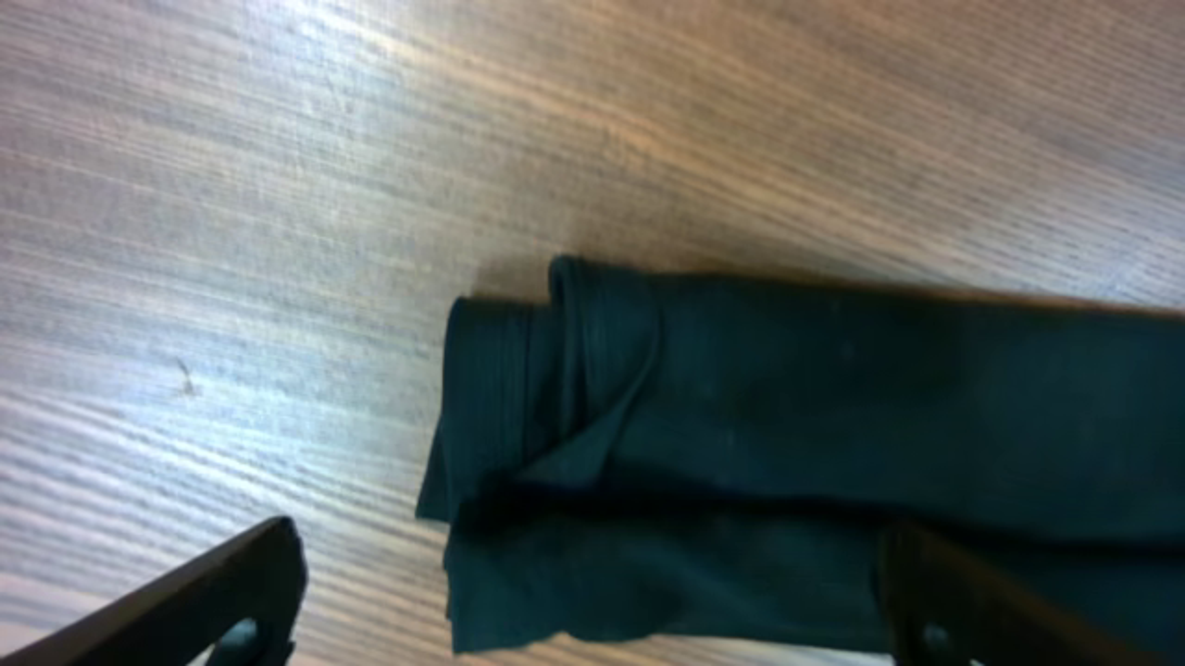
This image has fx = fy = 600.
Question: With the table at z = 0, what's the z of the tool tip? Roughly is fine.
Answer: 9 cm

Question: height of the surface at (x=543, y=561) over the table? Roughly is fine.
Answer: 2 cm

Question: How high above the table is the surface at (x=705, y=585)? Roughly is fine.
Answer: 2 cm

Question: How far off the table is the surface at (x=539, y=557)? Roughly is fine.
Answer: 2 cm

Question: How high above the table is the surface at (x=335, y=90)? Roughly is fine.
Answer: 0 cm

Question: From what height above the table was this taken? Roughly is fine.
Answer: 17 cm

